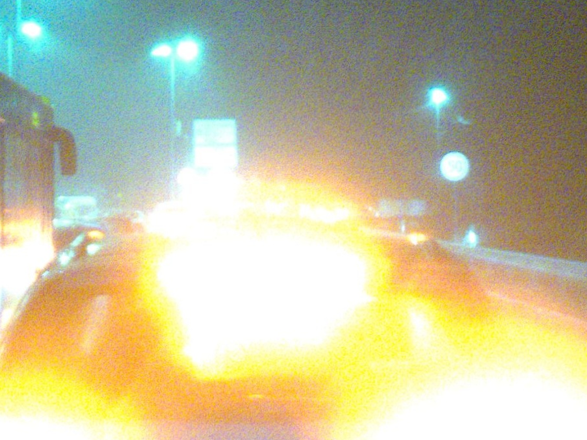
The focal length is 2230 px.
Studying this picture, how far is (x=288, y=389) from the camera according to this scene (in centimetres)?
522

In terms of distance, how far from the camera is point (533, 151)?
202 ft

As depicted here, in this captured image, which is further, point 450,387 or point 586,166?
point 586,166

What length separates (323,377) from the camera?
5.49 m

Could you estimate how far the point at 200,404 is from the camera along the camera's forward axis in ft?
16.9

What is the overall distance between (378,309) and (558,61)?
71.5 meters

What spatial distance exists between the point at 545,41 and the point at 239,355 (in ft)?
235

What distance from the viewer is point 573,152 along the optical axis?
73249 mm

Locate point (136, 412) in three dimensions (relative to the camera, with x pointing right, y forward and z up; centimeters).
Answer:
(-37, 518, -45)

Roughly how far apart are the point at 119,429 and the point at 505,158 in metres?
56.8

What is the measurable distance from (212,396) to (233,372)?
11cm

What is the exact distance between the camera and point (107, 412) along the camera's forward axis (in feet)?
17.3

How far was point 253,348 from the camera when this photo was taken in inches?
205

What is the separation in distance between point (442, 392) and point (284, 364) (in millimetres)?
398

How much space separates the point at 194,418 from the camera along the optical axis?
5.19 meters

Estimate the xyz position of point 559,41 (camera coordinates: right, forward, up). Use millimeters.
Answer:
(9040, 75890, 6046)

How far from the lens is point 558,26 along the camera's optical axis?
7702 centimetres

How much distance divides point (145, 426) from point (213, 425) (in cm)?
19

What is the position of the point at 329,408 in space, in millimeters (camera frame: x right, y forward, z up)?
(84, 5122, -431)
